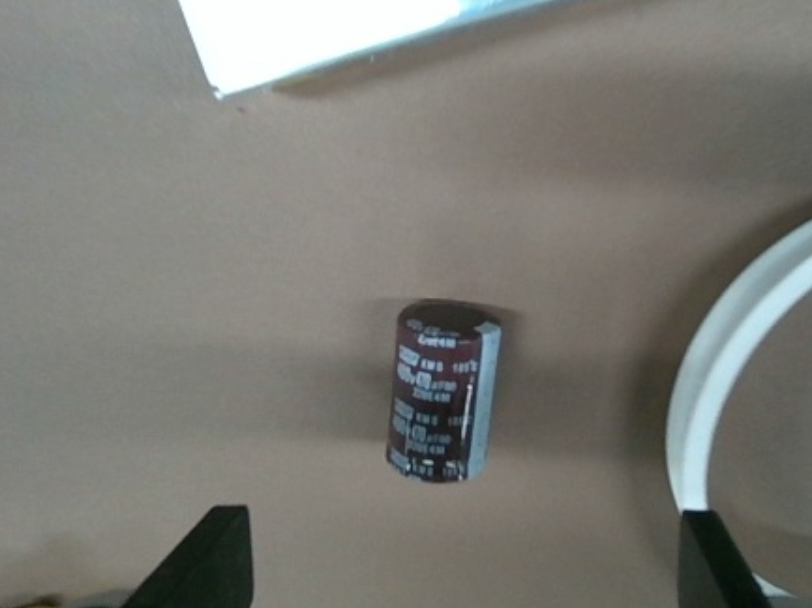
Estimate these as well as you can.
Input: Give me the side offset to the dark capacitor, measured from the fingertips. [centimetres]
Output: left by 0.9
Input: tcp to the dark capacitor along the approach axis, how far
[centimetres] Leave out the unit.
Output: 3.8
